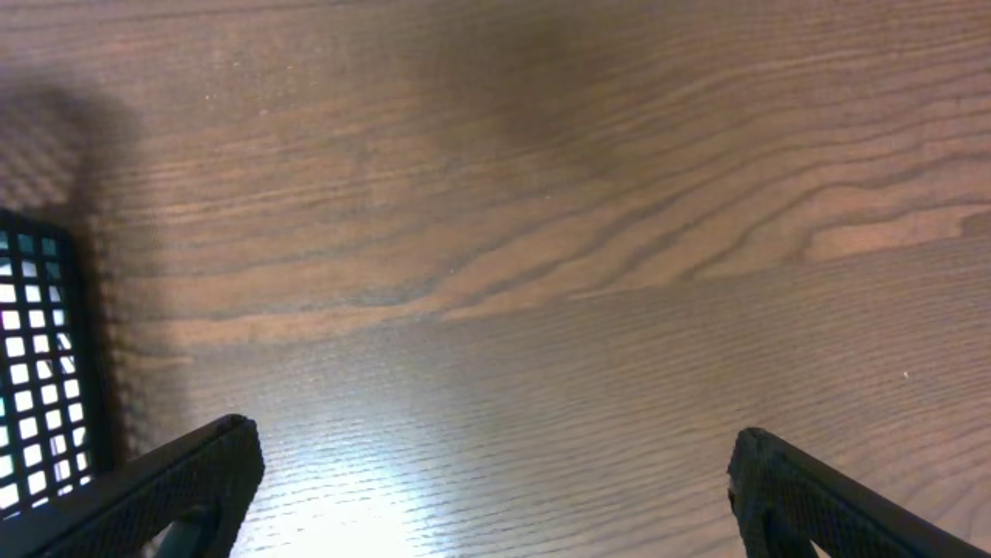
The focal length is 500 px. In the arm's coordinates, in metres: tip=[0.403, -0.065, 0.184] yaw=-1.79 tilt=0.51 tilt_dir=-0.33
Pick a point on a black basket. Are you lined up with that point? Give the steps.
Black basket: pixel (56, 451)
Going straight down, the gripper lands at: (472, 364)
Error right in the picture ≈ -0.198 m
Error up in the picture ≈ -0.038 m
Picture right, in the arm's axes = (cos(yaw), sin(yaw)) = (cos(-1.79), sin(-1.79)) = (-0.217, -0.976)
Picture up, in the arm's axes = (-sin(yaw), cos(yaw)) = (0.976, -0.217)
Move = error right × picture right + error up × picture up = -0.198 × (-0.217, -0.976) + (-0.038) × (0.976, -0.217) = (0.006, 0.201) m
Goal = tip + move = (0.403, -0.065) + (0.006, 0.201) = (0.409, 0.136) m
Distance to move = √(0.006² + 0.201²) = 0.201 m
Lined up (within 0.02 m)? 0.201 ≥ 0.02, so no
